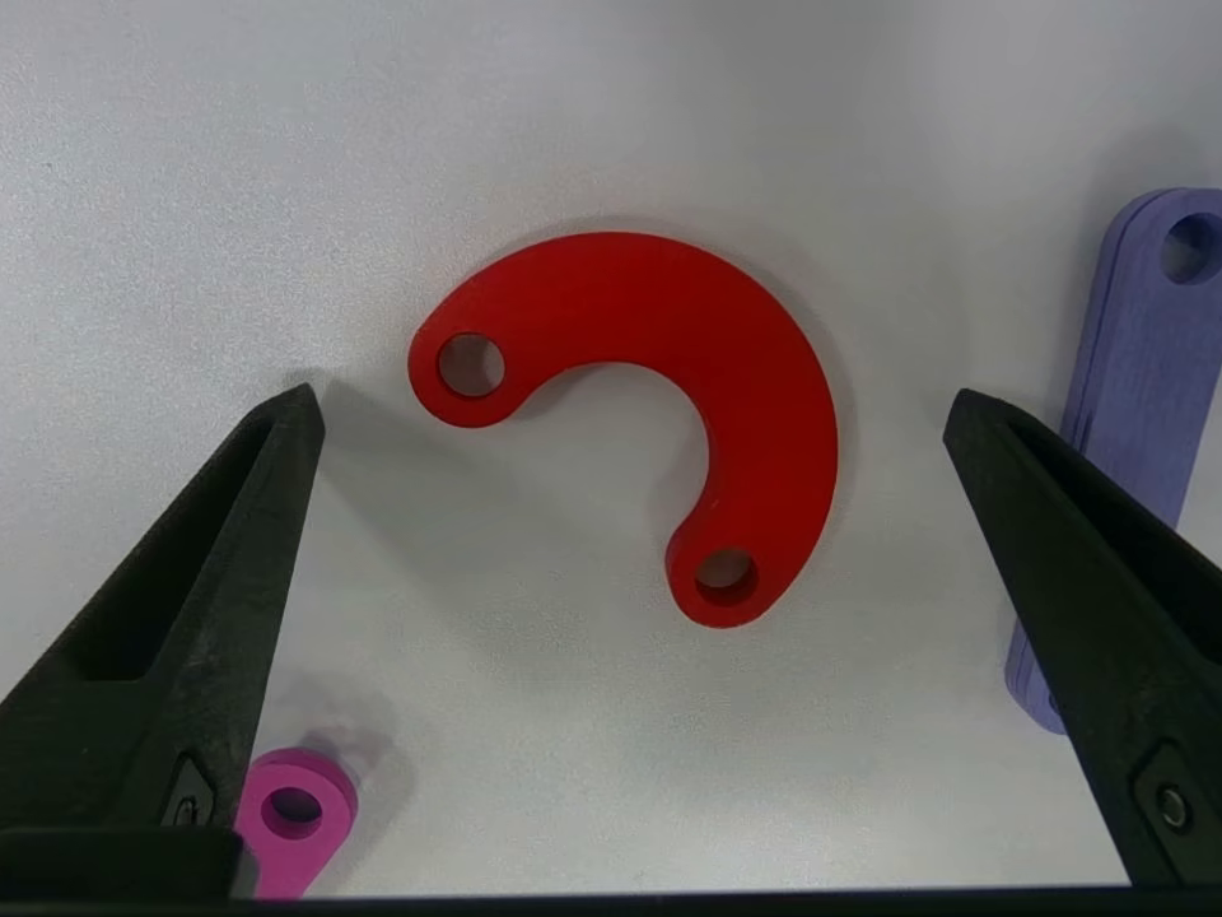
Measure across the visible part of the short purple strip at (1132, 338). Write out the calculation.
Physical span ≈ 2.0 cm
Edges: (1083, 325), (1221, 364)
Span in pixels = sqrt((1221 - 1083)^2 + (364 - 325)^2) = 143 px
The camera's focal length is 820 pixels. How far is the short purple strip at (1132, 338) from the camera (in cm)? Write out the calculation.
Depth = focal length * physical span / span in pixels = 820 * 2.0 / 143 = 11.5 cm
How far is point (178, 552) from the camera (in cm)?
8.9
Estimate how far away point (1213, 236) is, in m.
0.117
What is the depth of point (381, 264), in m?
0.121
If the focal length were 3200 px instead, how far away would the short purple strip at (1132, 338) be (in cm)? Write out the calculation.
Depth = focal length * physical span / span in pixels = 3200 * 2.0 / 143 = 44.8 cm
